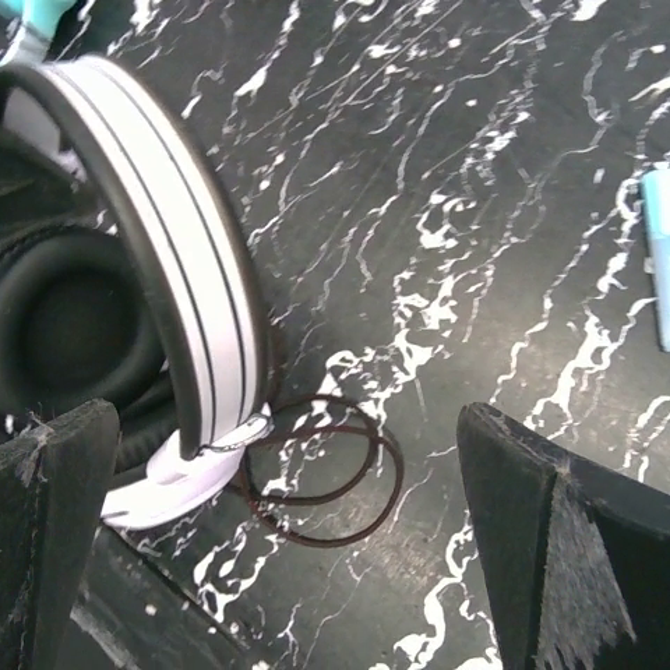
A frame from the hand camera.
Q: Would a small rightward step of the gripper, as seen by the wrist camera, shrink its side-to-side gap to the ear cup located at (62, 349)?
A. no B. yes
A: A
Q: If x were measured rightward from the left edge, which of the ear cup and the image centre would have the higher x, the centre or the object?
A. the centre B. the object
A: A
